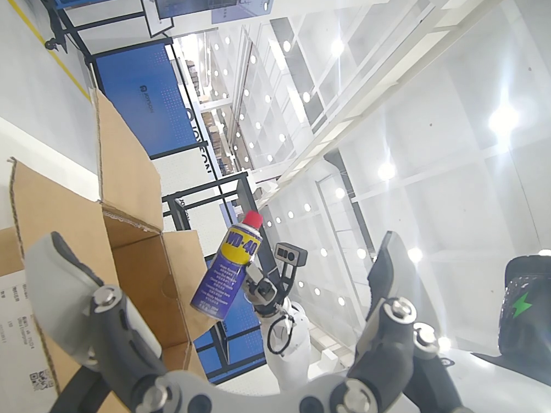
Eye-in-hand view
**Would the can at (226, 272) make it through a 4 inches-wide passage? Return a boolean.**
true

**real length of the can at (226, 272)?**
7.7 inches

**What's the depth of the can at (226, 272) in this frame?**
17.3 inches

